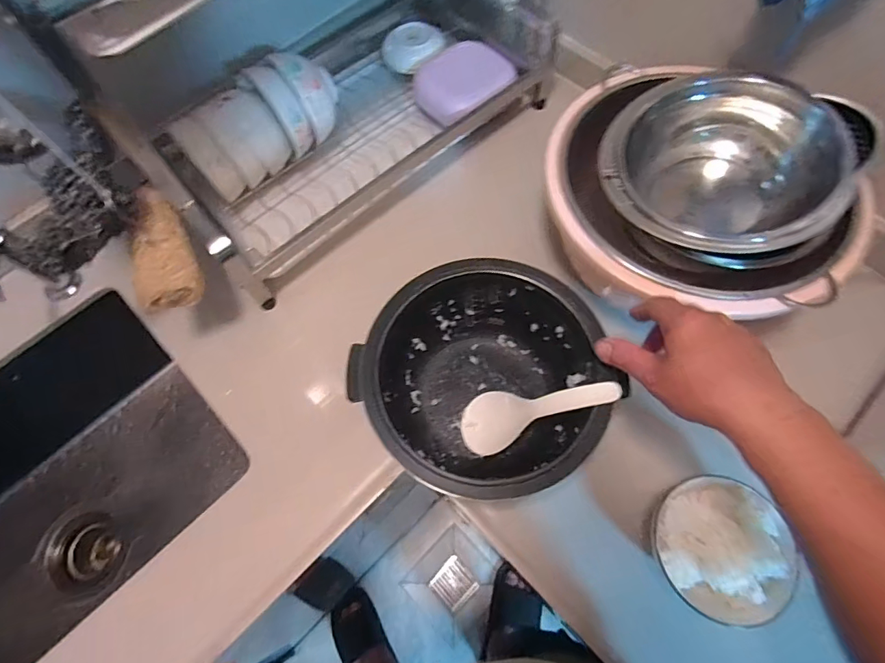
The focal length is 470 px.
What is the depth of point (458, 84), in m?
0.661
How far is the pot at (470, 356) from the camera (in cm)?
49.7
